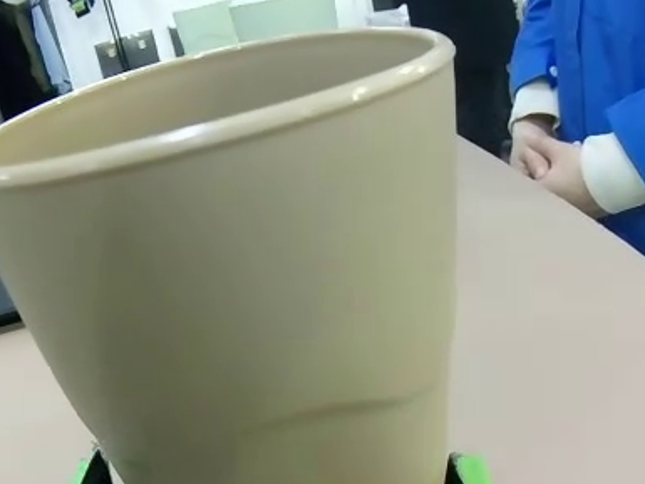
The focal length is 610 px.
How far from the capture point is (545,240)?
35.9 centimetres

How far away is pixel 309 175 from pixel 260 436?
0.035 meters

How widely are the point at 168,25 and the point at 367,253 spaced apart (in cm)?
421.0

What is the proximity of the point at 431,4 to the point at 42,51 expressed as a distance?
107.66 inches

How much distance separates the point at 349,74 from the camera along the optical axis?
0.115 meters

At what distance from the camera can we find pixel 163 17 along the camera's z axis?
3842 mm

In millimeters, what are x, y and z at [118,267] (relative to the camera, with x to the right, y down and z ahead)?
(-22, 2, 62)

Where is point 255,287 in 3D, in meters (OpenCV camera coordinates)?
(-0.007, 0.005, 0.065)

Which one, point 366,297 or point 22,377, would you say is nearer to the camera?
point 366,297

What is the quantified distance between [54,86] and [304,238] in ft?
13.789

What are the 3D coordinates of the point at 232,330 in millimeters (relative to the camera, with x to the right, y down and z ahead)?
(-10, 10, 67)

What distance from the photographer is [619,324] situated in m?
0.271

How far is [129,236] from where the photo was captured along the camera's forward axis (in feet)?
0.197

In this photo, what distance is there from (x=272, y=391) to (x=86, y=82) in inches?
167.33

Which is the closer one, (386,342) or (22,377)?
(386,342)

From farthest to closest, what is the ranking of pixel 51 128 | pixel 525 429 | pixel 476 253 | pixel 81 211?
pixel 476 253, pixel 525 429, pixel 51 128, pixel 81 211

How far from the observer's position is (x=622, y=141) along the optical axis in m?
0.469

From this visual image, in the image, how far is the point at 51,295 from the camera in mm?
67

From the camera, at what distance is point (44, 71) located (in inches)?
144.21

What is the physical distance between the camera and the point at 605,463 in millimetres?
199

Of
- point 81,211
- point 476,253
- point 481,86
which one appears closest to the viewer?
point 81,211

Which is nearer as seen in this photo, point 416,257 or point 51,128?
point 416,257

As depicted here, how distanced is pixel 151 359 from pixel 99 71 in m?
4.234
